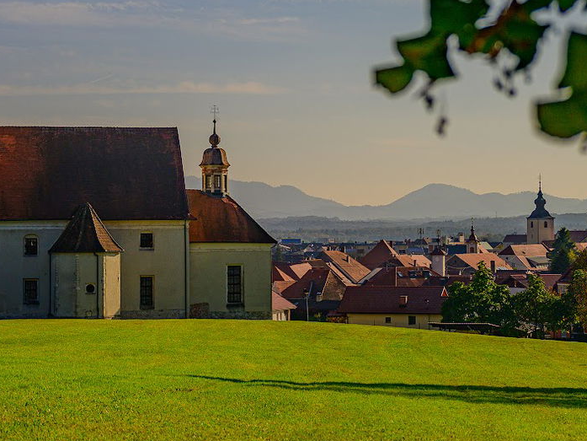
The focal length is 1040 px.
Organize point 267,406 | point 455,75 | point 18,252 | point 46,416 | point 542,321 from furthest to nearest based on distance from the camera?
1. point 542,321
2. point 18,252
3. point 267,406
4. point 46,416
5. point 455,75

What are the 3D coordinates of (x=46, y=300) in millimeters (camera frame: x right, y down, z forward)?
(-13265, 4302, 56322)

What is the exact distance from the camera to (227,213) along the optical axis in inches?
2410

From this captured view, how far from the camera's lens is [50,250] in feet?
182

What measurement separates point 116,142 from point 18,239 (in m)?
8.39

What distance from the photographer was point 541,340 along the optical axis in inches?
2057

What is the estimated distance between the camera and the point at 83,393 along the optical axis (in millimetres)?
21450

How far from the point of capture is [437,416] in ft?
68.0

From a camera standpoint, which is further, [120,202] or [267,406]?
[120,202]

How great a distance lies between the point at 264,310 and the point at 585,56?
58484 millimetres

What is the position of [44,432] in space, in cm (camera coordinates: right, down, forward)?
(-385, 327, 1622)

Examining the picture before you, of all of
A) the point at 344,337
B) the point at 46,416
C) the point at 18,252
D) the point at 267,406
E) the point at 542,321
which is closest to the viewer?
the point at 46,416

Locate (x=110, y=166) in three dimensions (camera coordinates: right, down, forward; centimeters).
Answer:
(-1052, -311, 6018)

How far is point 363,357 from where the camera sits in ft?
121

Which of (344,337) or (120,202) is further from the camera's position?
(120,202)

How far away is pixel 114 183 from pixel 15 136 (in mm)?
6436

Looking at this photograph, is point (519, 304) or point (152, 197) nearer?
point (152, 197)

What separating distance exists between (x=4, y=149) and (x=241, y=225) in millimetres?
14092

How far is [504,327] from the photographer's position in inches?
2686

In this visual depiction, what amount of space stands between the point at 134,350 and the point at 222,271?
81.8ft

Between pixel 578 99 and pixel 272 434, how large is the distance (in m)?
15.7

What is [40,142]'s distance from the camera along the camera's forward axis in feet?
198

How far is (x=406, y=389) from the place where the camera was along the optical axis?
88.8 feet
